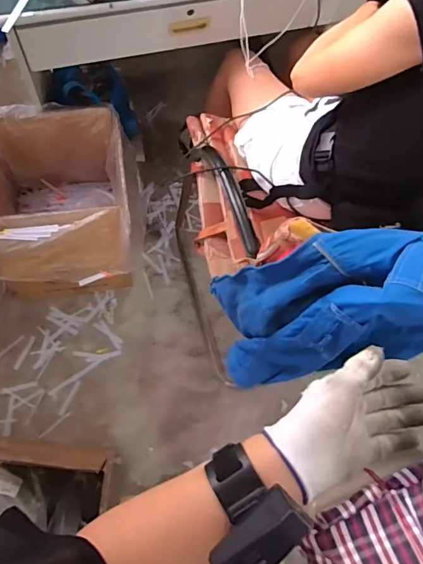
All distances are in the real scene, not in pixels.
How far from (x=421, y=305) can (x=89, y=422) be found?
43.08 inches

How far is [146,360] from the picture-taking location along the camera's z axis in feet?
4.742

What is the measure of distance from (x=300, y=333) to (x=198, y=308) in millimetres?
832

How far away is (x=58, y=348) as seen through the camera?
4.598 feet

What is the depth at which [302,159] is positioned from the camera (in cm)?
87.3

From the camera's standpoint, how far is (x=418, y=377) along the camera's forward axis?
5.020 feet

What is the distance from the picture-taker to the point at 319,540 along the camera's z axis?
34.20 inches

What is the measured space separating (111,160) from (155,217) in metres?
0.376

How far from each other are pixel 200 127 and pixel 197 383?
82.3 cm

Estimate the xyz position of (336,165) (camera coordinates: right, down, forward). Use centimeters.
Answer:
(23.0, -21.9, 81.5)

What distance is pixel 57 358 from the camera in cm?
139.4

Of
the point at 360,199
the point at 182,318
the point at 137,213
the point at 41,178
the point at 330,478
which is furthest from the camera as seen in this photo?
the point at 182,318

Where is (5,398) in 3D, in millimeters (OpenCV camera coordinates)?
(-655, 366, 1347)

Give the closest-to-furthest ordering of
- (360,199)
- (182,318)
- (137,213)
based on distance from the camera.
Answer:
(360,199)
(137,213)
(182,318)

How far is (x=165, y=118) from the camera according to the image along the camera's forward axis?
1.698 meters

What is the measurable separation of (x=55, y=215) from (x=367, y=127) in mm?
745

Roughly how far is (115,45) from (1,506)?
1.110 metres

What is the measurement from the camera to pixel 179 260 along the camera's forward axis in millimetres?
1552

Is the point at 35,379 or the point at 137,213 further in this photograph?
the point at 35,379

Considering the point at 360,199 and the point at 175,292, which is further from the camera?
the point at 175,292

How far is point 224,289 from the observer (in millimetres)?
890

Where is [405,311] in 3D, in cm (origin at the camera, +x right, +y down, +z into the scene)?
(22.2, 3.1, 53.2)

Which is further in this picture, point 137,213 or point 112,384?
point 112,384
